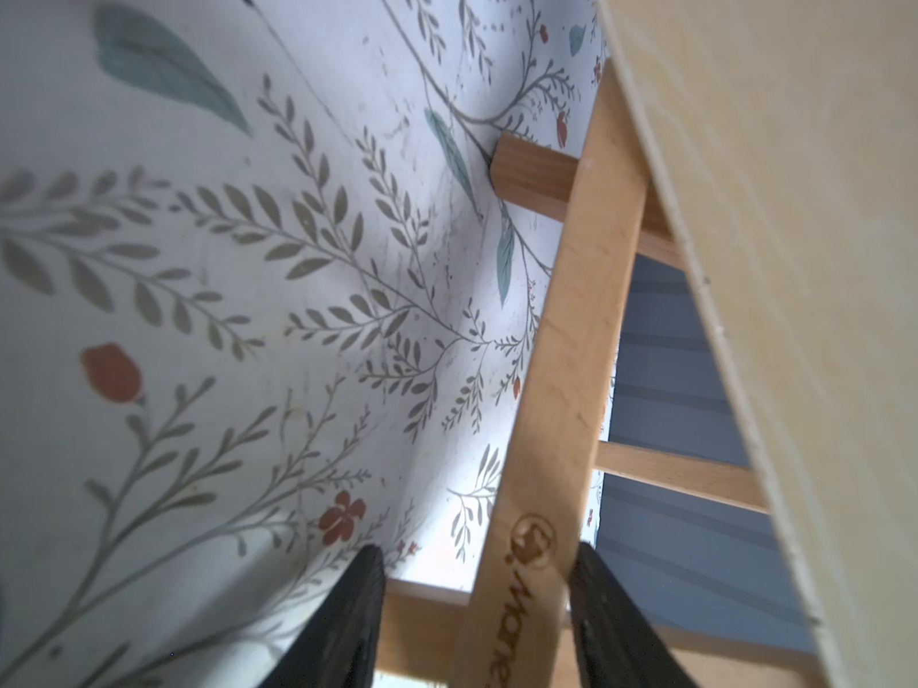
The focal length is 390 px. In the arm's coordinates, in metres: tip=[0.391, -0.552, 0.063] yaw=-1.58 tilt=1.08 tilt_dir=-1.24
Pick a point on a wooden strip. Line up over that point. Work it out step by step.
Wooden strip: at (513, 620)
Spot straight below the gripper: (472, 562)
Offset right in the picture ≈ -0.007 m, ignoring height (the point only appears right of the landing spot because of the viewpoint)
Offset up in the picture ≈ -0.003 m
Picture right, in the arm's axes = (cos(yaw), sin(yaw)) = (cos(-1.58), sin(-1.58)) = (-0.009, -1.000)
Picture up, in the arm's axes = (-sin(yaw), cos(yaw)) = (1.000, -0.009)
Move = offset right · picture right + offset up · picture up = -0.007 · (-0.009, -1.000) + (-0.003) · (1.000, -0.009) = (-0.003, 0.007) m
Goal = tip + move = (0.391, -0.552) + (-0.003, 0.007) = (0.388, -0.545) m
Distance to move = √((-0.003)² + 0.007²) = 0.008 m
Lined up before moving (within 0.02 m)? 0.008 < 0.02, so yes
